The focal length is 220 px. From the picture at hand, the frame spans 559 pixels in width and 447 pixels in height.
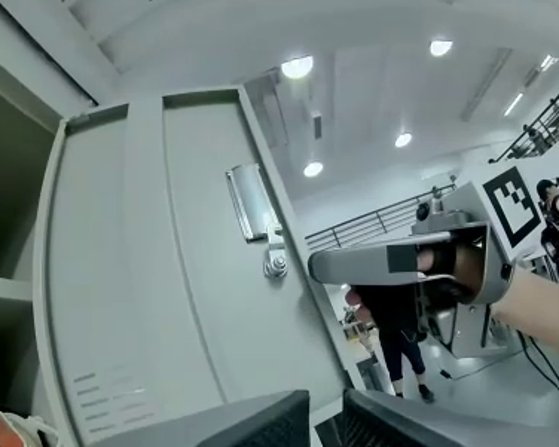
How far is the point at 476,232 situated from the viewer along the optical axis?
12.7 centimetres

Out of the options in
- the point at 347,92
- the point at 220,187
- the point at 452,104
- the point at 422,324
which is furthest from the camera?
the point at 452,104

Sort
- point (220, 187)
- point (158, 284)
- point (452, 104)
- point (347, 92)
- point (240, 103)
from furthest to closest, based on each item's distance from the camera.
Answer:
point (452, 104) → point (347, 92) → point (240, 103) → point (220, 187) → point (158, 284)

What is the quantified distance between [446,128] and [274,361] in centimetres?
959.4

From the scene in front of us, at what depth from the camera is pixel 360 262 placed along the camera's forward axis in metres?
0.145

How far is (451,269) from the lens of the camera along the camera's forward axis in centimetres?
13.5

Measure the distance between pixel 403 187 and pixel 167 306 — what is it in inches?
317.26

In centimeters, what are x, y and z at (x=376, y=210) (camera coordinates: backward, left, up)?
(-682.2, -305.5, 51.9)

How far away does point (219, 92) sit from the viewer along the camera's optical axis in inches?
12.15

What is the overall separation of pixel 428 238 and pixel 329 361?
0.130m

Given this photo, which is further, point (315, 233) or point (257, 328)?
point (315, 233)

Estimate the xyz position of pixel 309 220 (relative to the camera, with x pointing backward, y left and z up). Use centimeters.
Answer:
(-709.6, -94.1, 10.8)

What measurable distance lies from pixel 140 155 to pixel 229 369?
9.33 inches

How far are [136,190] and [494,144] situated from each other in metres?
10.723

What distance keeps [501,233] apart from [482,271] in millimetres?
31

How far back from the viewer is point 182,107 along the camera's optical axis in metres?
0.301

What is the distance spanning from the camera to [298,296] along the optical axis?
0.637ft

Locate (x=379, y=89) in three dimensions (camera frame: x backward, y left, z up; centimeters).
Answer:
(-529.1, -238.4, 358.8)

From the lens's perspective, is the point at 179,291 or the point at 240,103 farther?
the point at 240,103

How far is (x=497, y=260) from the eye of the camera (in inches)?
4.42

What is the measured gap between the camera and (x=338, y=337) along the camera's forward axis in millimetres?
169

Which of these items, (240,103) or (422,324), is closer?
(422,324)

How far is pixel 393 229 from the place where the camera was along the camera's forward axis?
6.538 m
